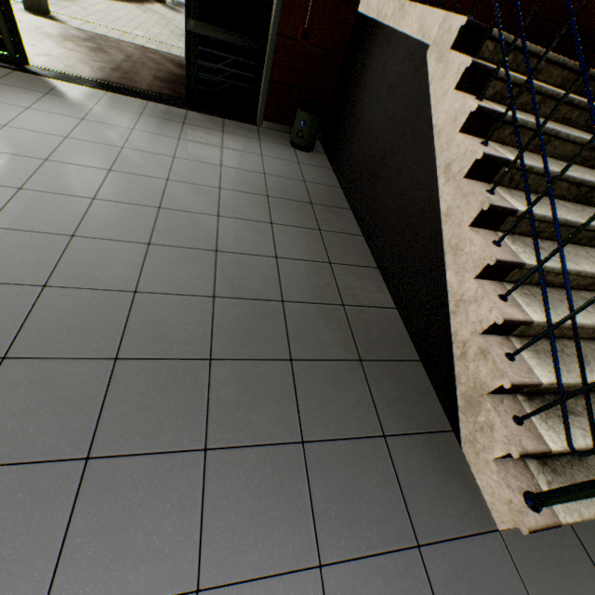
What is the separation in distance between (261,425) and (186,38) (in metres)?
4.79

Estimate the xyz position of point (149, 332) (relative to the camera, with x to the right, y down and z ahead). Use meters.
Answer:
(-0.90, 0.21, 1.80)

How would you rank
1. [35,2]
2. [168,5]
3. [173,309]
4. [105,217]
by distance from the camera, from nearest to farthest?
[173,309]
[105,217]
[35,2]
[168,5]

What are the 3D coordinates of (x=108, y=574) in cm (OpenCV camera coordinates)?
(-70, 103, 111)

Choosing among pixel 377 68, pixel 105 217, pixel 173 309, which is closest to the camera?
pixel 173 309

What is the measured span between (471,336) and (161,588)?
1.91 metres

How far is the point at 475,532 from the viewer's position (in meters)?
1.52

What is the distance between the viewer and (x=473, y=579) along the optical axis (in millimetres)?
1387

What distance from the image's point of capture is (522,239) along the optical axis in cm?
197

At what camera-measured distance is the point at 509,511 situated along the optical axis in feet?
4.96

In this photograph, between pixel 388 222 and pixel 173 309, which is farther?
pixel 388 222

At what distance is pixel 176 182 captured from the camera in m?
2.94

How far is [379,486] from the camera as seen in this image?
61.1 inches

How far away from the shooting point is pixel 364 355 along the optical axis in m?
2.10

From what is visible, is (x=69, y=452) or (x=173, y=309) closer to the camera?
(x=69, y=452)

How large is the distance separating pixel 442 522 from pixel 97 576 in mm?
1535

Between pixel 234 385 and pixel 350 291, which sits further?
pixel 350 291

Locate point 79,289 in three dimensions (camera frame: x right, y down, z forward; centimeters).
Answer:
(-137, -5, 187)

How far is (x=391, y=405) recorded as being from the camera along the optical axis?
74.4 inches

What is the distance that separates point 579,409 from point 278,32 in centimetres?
487

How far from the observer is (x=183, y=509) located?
129 cm

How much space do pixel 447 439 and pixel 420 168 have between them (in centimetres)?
207

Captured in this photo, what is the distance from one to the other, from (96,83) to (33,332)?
4126 mm
